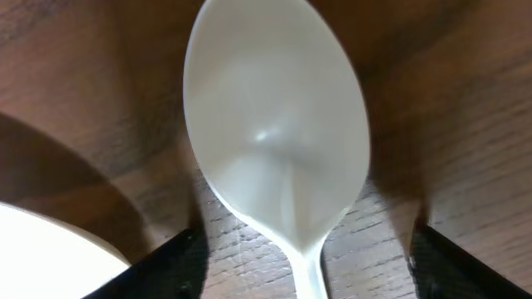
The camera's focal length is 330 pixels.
<question>Current distance from fingertips to the white spoon @ (276,109)? Measure in centimeters. No need to be exact.</question>
<answer>I estimate 4 centimetres.</answer>
